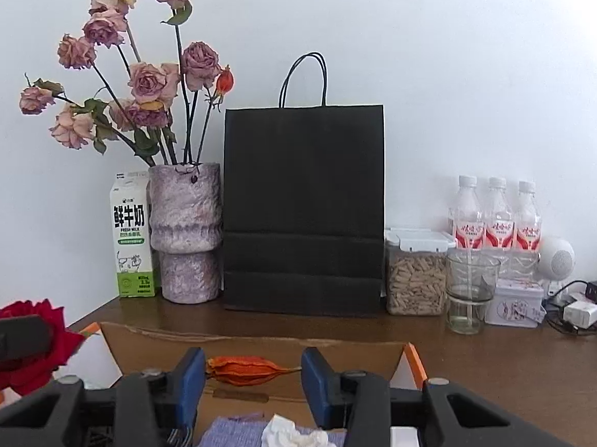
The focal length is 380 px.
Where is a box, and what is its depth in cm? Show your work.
Pixel: (137, 271)
Endpoints: (128, 172), (139, 296)
Size in the image = √((139 - 128)² + (296 - 172)²) = 124 px
Real size ≈ 23.5 cm
Distance from the camera = focal length × real size / size in the image = 380 × 23.5 / 124 = 72.0 cm
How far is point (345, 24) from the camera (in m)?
0.580
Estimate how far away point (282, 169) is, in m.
0.576
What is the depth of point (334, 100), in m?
0.623
